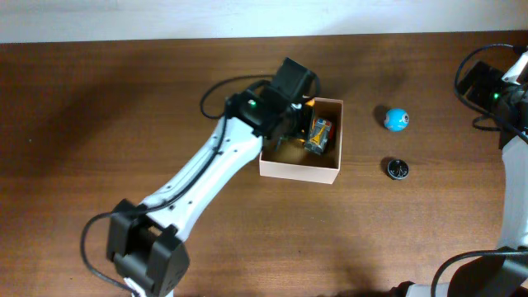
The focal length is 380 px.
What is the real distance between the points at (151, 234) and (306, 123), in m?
0.339
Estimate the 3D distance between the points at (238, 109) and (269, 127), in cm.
5.2
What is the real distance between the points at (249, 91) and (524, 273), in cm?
39.9
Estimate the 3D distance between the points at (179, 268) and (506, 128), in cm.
49.1
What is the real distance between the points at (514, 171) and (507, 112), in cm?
9.1
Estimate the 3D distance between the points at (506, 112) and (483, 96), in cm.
15.2
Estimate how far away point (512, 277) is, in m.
0.408
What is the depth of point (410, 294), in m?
0.669
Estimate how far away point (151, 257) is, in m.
0.434
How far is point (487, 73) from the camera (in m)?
0.669
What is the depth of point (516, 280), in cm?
40.8
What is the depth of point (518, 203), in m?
0.464
